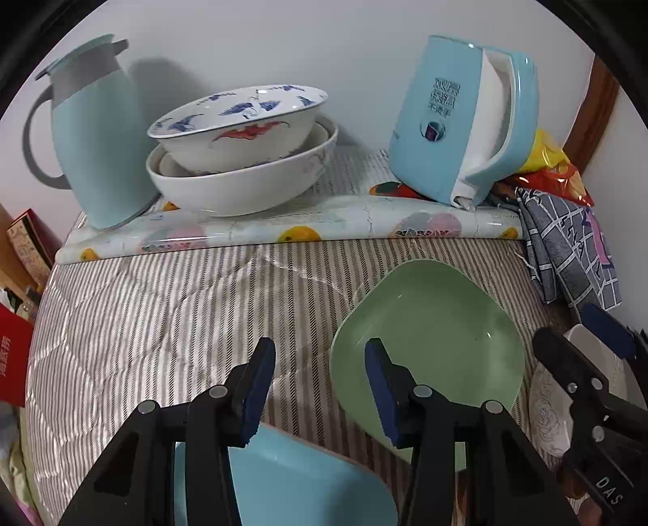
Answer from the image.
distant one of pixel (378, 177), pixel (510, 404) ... pixel (378, 177)
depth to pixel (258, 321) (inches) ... 7.3
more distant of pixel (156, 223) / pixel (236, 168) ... pixel (156, 223)
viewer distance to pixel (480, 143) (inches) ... 6.9
